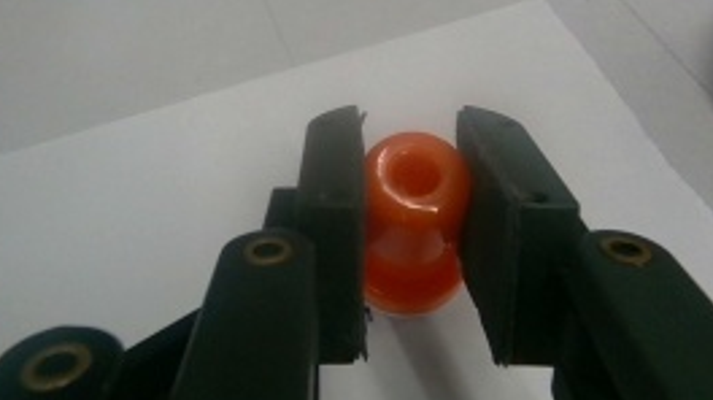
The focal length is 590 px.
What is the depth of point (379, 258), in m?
0.10
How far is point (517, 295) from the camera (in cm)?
7.8
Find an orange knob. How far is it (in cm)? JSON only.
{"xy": [417, 168], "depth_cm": 9.8}
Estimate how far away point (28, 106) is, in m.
0.14
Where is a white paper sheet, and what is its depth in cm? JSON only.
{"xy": [109, 209], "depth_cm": 12.5}
